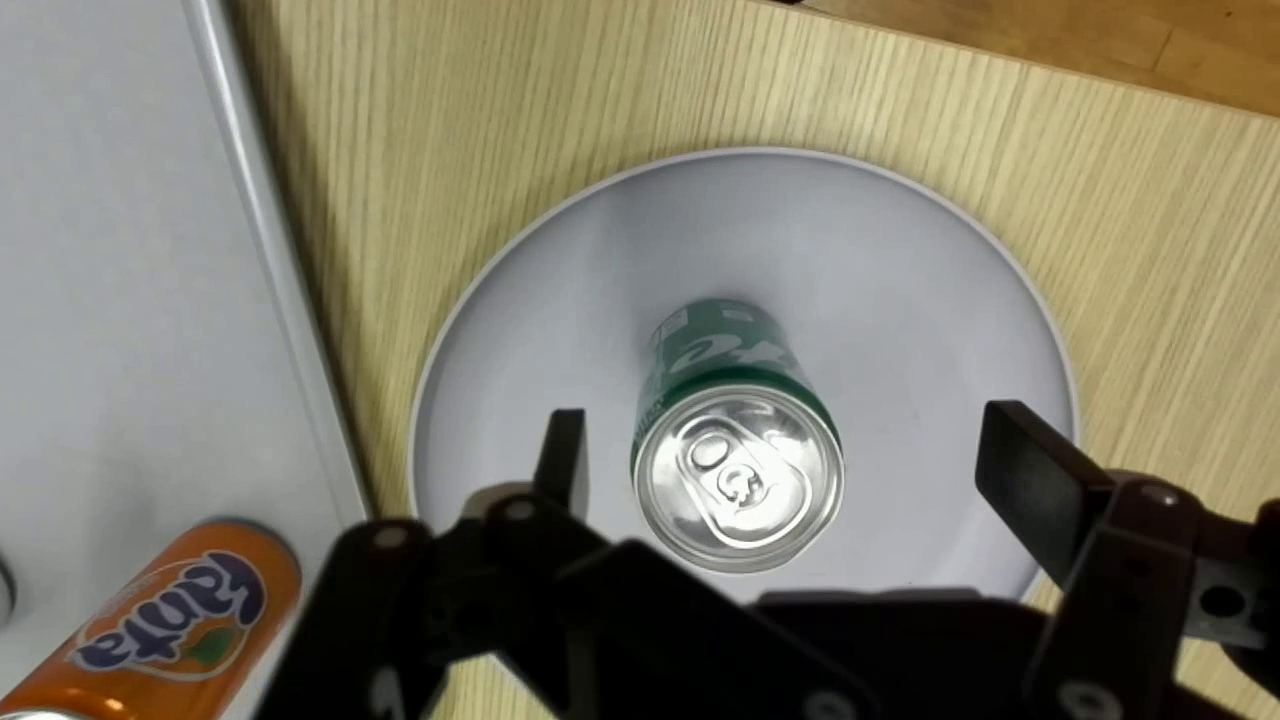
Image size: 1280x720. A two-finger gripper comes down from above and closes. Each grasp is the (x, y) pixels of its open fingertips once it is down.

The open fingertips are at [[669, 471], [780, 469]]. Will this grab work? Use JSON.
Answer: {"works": false, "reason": "too_narrow"}

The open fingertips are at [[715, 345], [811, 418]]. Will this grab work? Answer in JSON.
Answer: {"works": false, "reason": "too_narrow"}

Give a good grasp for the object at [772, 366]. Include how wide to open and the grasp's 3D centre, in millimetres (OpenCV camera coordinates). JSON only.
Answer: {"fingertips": [[600, 466], [854, 395]], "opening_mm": 78, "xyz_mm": [23, 24, 216]}

